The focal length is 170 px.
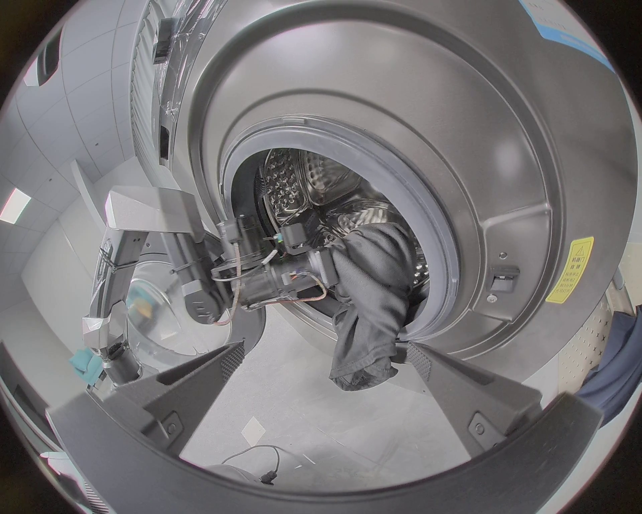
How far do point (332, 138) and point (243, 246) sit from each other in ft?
0.558

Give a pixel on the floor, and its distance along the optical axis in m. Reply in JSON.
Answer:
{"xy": [324, 416], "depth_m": 0.408}

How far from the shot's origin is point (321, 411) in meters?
0.428

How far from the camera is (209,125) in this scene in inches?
5.64

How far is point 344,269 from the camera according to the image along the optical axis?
21.5cm

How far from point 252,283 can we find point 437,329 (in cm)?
22.9

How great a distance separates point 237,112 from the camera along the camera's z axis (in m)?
0.115

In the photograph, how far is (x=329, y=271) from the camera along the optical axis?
0.723ft

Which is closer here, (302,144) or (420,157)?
(420,157)

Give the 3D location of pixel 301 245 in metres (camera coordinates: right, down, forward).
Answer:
(-0.027, -0.016, 0.251)

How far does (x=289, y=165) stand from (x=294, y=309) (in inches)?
15.27

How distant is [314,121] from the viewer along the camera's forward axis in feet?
0.298

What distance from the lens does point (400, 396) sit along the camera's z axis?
1.223 ft

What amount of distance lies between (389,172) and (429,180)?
23 mm

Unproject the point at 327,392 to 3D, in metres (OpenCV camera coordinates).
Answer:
(0.022, 0.438, 0.472)

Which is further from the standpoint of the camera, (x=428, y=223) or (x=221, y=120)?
(x=221, y=120)

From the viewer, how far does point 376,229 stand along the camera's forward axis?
8.50 inches

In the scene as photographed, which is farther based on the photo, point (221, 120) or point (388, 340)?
point (388, 340)
